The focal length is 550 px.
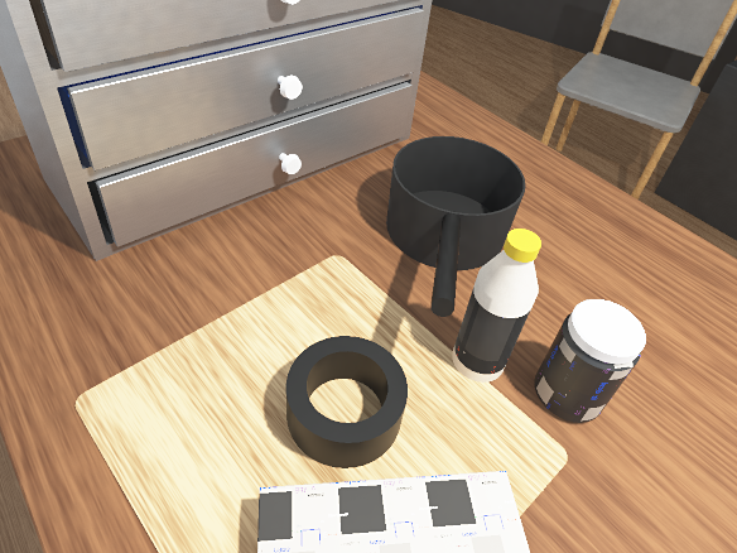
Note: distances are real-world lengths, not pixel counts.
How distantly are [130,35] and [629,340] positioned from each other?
0.543m

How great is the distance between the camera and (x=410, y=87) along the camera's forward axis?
820mm

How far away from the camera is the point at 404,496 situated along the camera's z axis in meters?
0.466

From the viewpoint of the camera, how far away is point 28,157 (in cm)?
78.9

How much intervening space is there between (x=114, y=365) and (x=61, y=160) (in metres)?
0.217

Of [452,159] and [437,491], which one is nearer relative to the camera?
[437,491]

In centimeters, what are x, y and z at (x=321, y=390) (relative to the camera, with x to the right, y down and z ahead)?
(-4.8, 11.5, 56.8)

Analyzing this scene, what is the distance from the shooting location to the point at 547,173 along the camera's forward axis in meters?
0.880

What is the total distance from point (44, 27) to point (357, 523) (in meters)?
0.517

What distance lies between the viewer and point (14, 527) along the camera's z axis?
1.229m

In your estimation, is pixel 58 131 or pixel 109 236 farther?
pixel 109 236

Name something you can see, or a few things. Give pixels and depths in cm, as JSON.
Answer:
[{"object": "bottle", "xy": [497, 308], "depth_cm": 51.0}, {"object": "jar", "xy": [589, 360], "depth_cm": 50.4}, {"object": "pot", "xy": [456, 188], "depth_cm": 80.9}]

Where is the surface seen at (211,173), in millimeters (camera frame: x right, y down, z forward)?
(-196, -128, 678)

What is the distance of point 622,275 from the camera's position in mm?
730

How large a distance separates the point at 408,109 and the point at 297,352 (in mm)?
448

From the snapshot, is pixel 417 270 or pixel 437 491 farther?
pixel 417 270

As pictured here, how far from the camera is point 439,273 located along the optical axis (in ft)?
1.768

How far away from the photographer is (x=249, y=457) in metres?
0.514
